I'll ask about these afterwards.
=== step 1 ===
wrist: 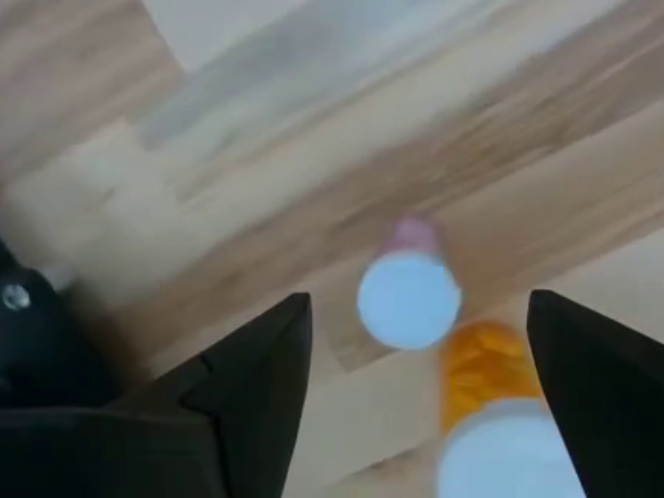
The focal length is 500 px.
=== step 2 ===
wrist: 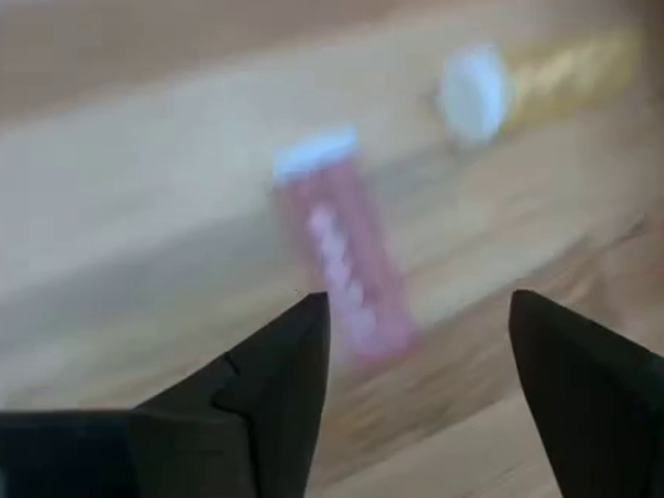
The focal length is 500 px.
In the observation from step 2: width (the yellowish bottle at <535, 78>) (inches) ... 1
